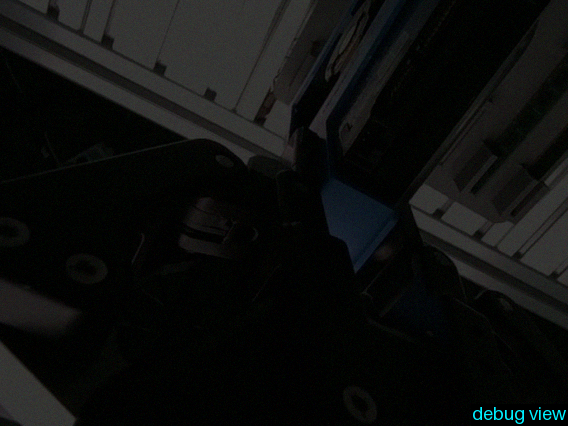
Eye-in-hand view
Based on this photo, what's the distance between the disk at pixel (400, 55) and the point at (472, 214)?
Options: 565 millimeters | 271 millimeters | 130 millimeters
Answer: 271 millimeters
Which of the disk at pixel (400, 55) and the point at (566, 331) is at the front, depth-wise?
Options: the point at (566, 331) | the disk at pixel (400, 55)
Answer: the disk at pixel (400, 55)
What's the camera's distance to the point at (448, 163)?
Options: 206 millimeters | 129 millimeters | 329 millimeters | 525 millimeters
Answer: 329 millimeters
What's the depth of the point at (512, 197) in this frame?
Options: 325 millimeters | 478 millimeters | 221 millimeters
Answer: 325 millimeters
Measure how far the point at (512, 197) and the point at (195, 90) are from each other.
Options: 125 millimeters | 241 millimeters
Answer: 241 millimeters
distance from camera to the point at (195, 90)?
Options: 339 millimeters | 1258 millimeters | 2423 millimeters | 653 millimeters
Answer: 339 millimeters
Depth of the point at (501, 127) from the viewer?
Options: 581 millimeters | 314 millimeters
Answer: 314 millimeters
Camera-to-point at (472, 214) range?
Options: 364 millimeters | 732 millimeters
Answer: 364 millimeters
